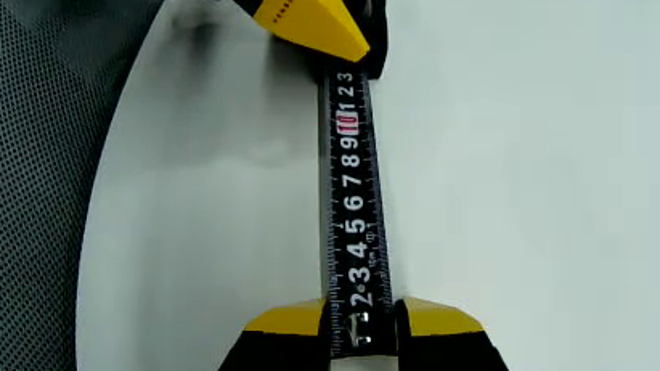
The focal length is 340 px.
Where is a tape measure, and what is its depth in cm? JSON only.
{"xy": [360, 301], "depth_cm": 11.1}
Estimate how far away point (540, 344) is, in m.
0.11
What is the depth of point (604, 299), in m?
0.11
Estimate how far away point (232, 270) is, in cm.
13.5
